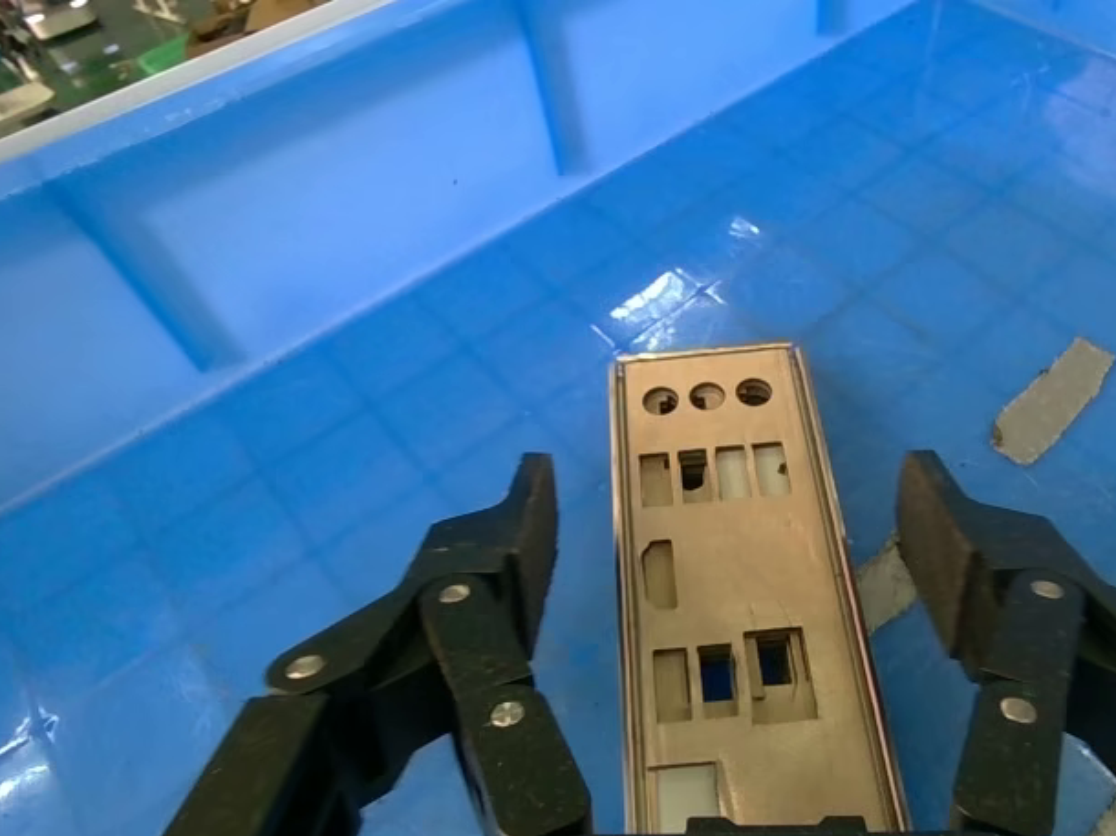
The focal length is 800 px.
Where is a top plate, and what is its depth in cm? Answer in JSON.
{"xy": [729, 586], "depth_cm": 16.8}
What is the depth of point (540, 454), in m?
0.161
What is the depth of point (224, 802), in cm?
8.0
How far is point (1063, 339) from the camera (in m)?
0.224
